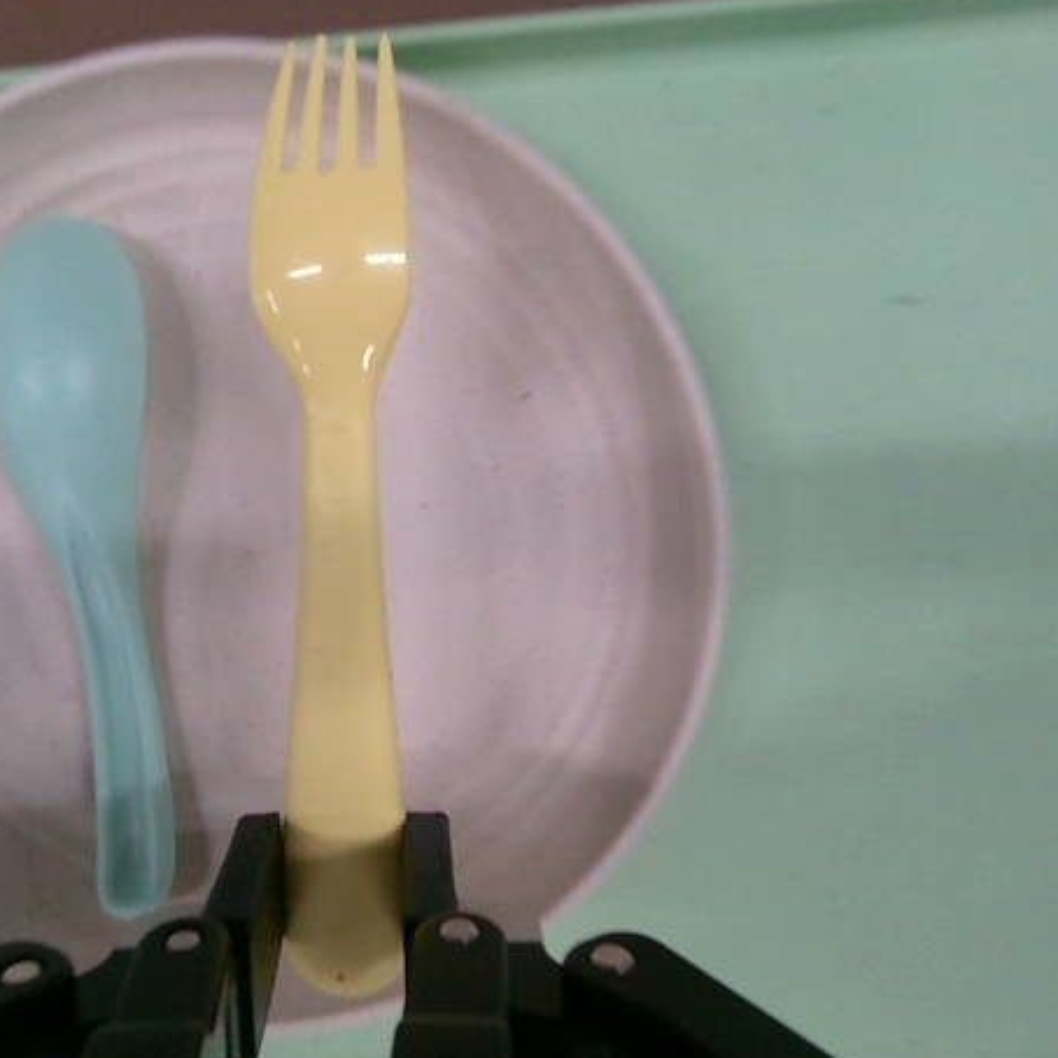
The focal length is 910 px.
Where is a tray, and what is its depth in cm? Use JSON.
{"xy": [875, 187], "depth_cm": 19.2}
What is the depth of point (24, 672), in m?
0.199
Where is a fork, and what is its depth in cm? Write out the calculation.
Position in the image: (332, 269)
Edge pixels: (329, 166), (329, 991)
Apparent size = 991 − 166 = 825 px
Real size ≈ 13.1 cm
Distance from the camera = focal length × real size ÷ apparent size = 910 × 13.1 ÷ 825 = 14.4 cm
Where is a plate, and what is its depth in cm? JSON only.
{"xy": [553, 525], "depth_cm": 19.9}
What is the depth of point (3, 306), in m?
0.171
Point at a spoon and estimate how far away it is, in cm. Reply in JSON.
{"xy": [61, 322], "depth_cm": 17.1}
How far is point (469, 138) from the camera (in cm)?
17.4
